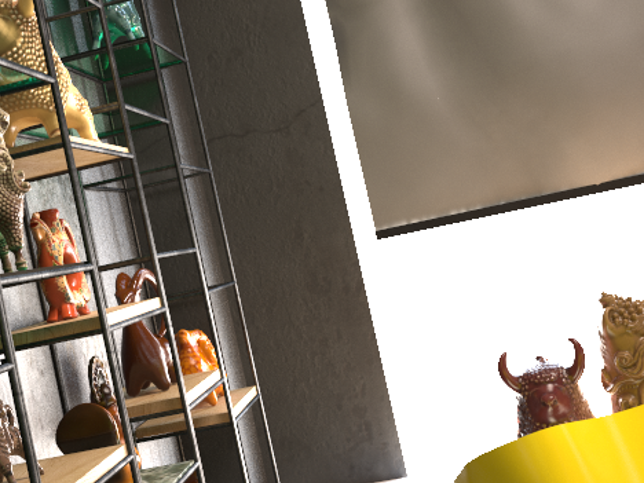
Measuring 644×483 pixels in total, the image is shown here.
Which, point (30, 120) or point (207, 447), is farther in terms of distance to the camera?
point (207, 447)

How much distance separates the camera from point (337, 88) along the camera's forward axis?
4166mm

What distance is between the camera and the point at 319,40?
4.17m

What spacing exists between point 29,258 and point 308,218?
1.43 metres

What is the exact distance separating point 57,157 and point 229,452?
1.55 m

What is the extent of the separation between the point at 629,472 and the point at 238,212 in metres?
1.71

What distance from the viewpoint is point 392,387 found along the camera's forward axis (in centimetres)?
418

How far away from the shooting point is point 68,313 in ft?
7.55

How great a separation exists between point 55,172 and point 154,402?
1.79ft

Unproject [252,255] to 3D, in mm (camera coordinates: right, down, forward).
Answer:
(-224, 44, 3919)

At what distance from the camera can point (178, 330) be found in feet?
12.0

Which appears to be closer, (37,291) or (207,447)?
(37,291)

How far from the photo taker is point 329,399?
3.91 metres

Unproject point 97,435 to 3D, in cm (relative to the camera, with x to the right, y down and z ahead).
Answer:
(-42, 36, 225)

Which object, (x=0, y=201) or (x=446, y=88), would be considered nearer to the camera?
(x=0, y=201)

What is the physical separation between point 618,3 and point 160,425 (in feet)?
6.22

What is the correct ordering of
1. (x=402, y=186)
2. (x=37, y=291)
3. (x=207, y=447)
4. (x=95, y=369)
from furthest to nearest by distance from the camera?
(x=402, y=186) > (x=207, y=447) > (x=37, y=291) > (x=95, y=369)

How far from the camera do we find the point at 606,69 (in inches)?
150

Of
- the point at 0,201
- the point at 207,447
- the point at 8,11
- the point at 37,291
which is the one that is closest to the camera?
the point at 0,201

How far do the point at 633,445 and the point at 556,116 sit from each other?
1.45 metres

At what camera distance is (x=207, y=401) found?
3.29 metres

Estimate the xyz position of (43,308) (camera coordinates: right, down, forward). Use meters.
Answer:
(-0.61, 0.15, 2.62)

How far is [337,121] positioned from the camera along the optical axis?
4171 mm
